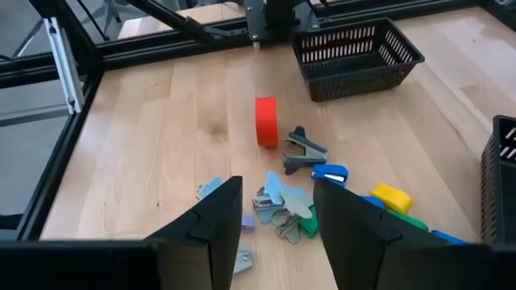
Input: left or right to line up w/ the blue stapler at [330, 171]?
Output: right
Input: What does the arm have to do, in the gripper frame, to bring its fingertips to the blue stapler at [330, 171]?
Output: right: 7.1 cm / down: 7.5 cm / forward: 16.7 cm
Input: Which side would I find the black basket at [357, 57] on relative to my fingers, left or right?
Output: right
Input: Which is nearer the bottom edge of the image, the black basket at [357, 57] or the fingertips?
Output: the fingertips
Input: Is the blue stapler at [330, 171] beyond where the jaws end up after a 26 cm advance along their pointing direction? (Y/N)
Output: N
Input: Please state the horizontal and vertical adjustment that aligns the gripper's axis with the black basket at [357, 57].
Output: right: 15.3 cm / up: 4.0 cm
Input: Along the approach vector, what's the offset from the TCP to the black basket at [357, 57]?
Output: 35.4 cm
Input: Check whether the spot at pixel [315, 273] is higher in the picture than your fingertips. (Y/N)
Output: N
